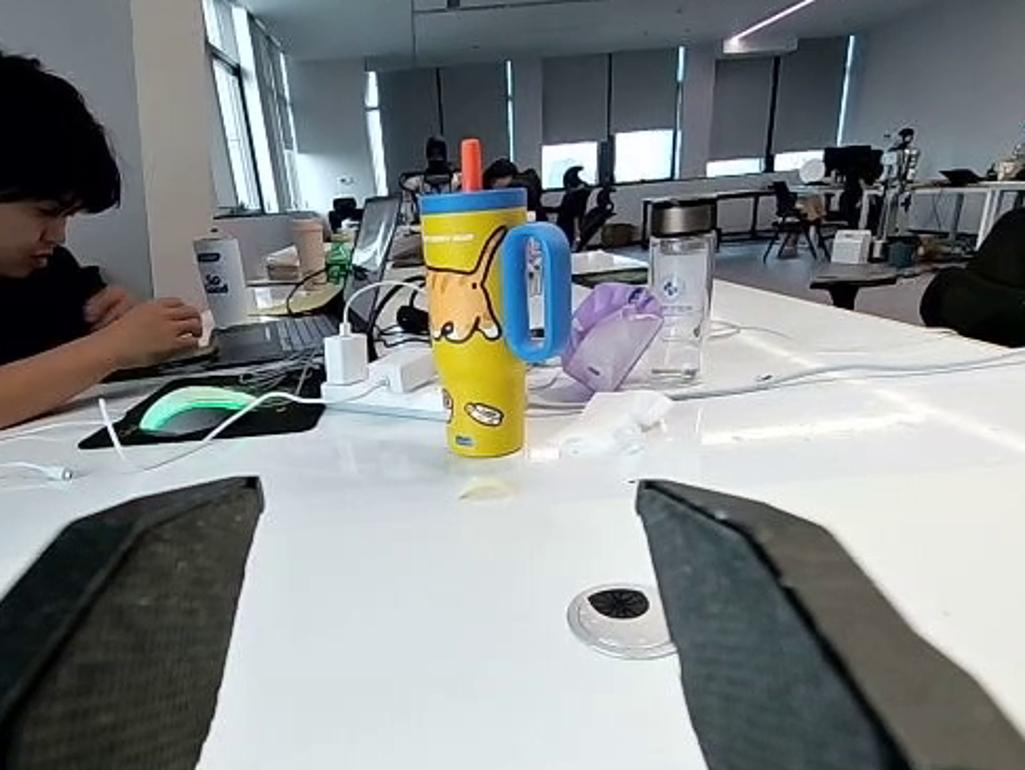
**Question:** If you measured the yellow cup with a tape, what would you get along its longest side?
**Answer:** approximately 8.1 inches

